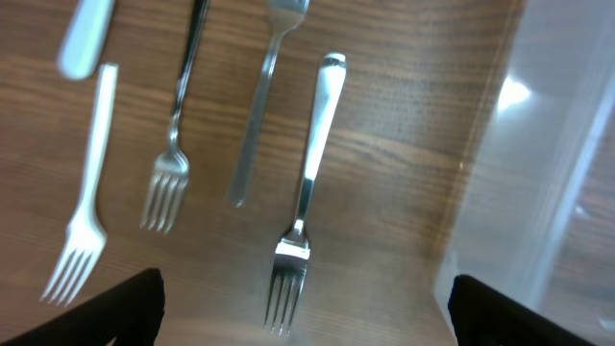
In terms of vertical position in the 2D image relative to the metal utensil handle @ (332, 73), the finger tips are further down.
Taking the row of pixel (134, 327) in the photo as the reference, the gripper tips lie above it.
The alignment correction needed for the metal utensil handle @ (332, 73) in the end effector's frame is 1.6 centimetres to the right and 4.1 centimetres up.
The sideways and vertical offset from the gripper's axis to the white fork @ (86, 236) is 16.5 centimetres to the left and 7.1 centimetres down.
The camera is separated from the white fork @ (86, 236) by 23.1 centimetres.
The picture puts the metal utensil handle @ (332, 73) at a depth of 20.6 centimetres.
